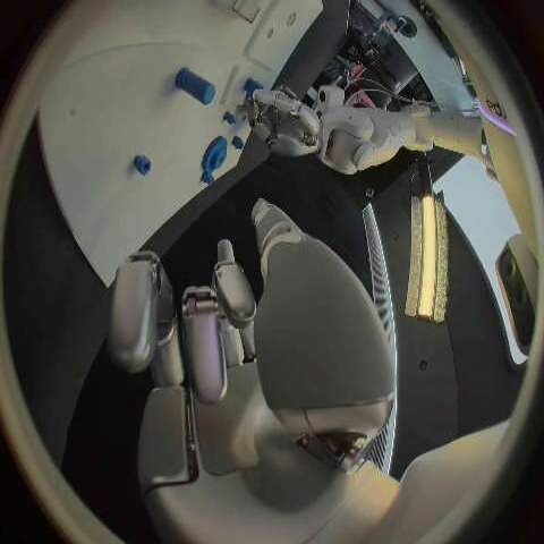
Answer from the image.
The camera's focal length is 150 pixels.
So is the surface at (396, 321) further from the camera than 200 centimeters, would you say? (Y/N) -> N
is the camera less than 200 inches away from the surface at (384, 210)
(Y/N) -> Y
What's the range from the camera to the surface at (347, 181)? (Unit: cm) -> 218.0 centimeters.
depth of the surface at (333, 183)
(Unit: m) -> Looks like 1.996 meters.
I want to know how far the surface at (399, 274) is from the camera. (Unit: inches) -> The depth is 49.8 inches.
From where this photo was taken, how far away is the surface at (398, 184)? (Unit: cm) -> Maybe 178.3 centimeters.
